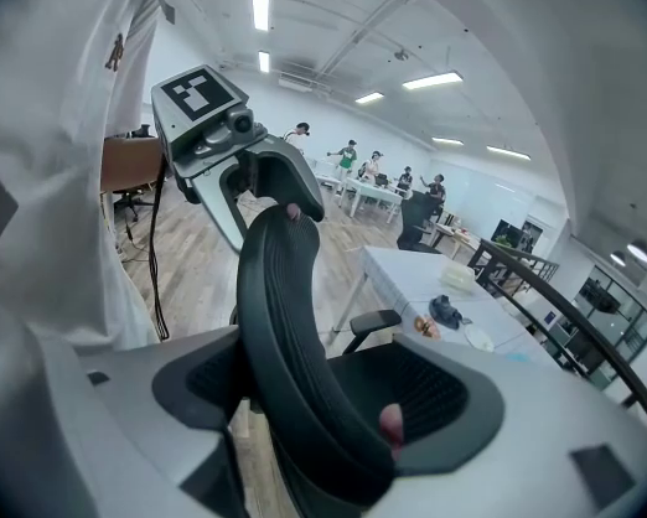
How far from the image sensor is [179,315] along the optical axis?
3.639 feet

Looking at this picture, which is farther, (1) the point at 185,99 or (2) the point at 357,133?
(2) the point at 357,133

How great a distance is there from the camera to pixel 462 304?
83.6 centimetres

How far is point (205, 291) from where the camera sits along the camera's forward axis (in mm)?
1357

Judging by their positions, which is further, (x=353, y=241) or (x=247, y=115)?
(x=353, y=241)

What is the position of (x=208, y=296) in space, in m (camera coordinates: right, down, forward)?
(-0.893, 0.310, 1.334)

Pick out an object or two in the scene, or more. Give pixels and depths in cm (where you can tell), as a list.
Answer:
- backrest [279,296]
- desk [403,276]: 90.3 cm

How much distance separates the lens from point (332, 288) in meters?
1.876

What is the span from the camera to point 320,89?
3.898 m

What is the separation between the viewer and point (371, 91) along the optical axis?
409.1 cm

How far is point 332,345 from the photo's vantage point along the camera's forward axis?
1336 millimetres

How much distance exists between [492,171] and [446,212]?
1.917m

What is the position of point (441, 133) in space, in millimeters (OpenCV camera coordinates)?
(4168, -4292, 5025)

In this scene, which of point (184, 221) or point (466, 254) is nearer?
point (184, 221)

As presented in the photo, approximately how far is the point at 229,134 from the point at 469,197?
656.8cm

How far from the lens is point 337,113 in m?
4.385

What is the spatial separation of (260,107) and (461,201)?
21.460 feet

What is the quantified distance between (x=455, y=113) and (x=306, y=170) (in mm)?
6295
